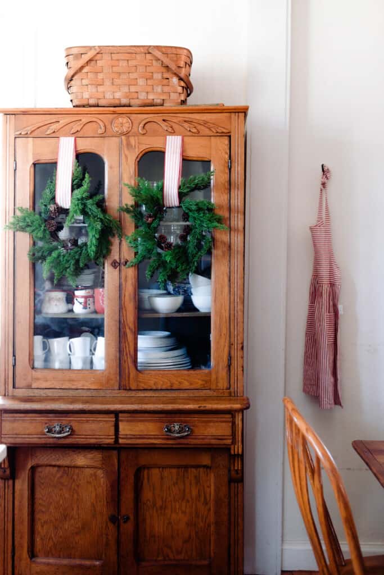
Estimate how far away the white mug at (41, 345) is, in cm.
172.3
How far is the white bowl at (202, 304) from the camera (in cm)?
170.7
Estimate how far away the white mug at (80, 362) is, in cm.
172.6
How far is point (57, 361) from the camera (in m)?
1.73
